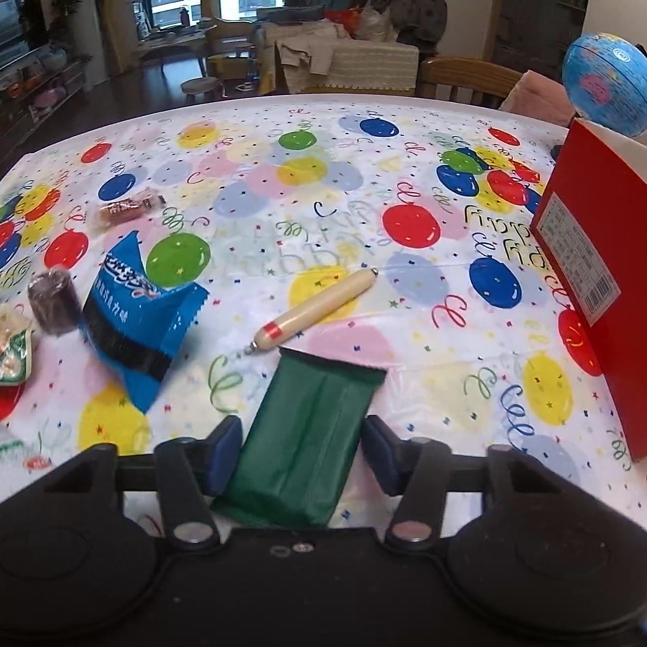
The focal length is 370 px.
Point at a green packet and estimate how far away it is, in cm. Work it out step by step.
Location: (296, 457)
Edge pixels: (254, 421), (351, 463)
Apparent span = sqrt((351 - 254)^2 + (463 - 421)^2) = 106 px
Physical span: about 4.1 cm
Distance = focal length * physical span / apparent span = 370 * 4.1 / 106 = 14.3 cm
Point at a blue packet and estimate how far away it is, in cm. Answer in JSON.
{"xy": [136, 324], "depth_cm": 15.5}
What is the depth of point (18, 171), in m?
0.335
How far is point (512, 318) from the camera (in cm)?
20.4
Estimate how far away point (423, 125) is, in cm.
36.4
